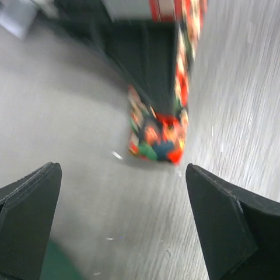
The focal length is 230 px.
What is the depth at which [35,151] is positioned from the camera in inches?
9.41

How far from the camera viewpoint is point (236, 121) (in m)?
0.239

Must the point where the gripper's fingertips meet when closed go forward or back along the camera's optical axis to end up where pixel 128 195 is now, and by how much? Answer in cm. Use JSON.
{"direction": "forward", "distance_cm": 8.1}

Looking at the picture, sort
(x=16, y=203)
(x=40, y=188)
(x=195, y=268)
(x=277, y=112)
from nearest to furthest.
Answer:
1. (x=16, y=203)
2. (x=40, y=188)
3. (x=195, y=268)
4. (x=277, y=112)

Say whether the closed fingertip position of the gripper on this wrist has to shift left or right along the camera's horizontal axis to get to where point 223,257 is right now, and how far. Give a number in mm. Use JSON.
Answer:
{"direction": "right", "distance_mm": 45}

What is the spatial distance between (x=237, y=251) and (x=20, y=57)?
28.0cm

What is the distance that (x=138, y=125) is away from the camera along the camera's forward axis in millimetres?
226

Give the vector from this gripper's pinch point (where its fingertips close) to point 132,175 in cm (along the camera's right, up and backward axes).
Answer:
(0.2, -1.7, -8.4)

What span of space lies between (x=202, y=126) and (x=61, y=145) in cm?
14.8

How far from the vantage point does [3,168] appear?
237 millimetres

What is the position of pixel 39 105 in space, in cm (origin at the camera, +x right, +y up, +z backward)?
(-11.0, 3.8, -24.7)

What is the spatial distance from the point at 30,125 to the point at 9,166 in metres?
0.050

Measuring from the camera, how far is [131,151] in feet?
0.759

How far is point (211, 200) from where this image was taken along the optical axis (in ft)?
0.356

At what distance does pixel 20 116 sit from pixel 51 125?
0.120ft

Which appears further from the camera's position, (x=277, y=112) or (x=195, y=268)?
(x=277, y=112)

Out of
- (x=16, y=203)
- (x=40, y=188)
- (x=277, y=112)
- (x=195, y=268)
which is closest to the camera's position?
(x=16, y=203)

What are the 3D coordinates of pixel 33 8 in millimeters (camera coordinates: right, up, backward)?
(-94, 115, -195)

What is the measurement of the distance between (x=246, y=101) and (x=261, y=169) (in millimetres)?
72

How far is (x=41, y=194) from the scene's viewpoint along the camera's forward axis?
11.3 cm

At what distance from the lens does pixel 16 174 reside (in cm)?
23.5

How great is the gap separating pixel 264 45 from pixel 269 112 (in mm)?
75

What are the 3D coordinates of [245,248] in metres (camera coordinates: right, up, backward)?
(0.036, -0.036, -0.078)

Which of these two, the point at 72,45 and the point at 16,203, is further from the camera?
the point at 72,45

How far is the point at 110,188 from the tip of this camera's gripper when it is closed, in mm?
90

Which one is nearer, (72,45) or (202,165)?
(202,165)

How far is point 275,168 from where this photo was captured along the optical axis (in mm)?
231
